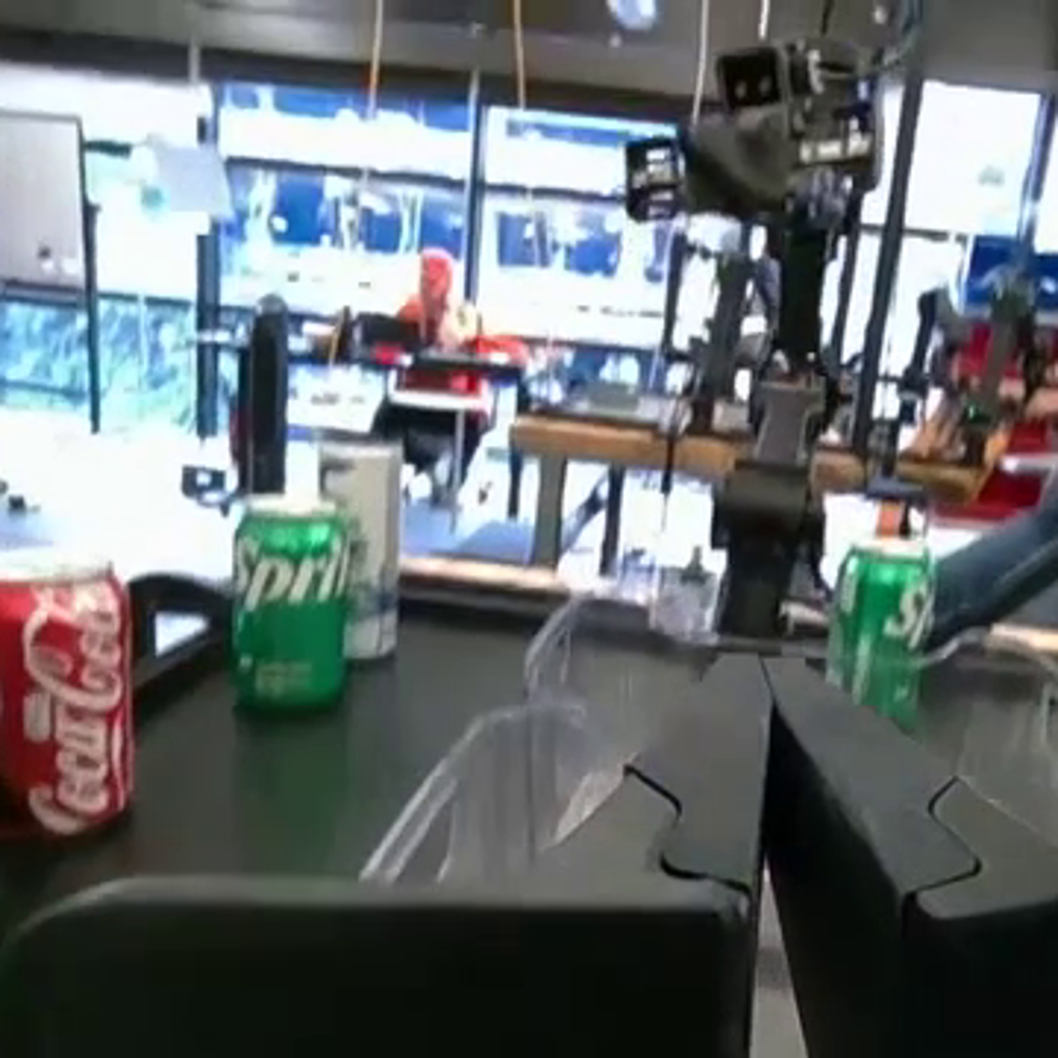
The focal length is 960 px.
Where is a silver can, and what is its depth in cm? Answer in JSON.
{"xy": [360, 465], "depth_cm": 66.4}
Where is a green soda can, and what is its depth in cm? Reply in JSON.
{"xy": [295, 533], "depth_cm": 59.9}
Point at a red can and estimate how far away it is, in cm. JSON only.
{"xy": [48, 598], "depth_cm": 42.7}
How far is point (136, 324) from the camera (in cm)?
463.5
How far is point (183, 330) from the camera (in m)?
4.635
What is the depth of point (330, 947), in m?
0.035
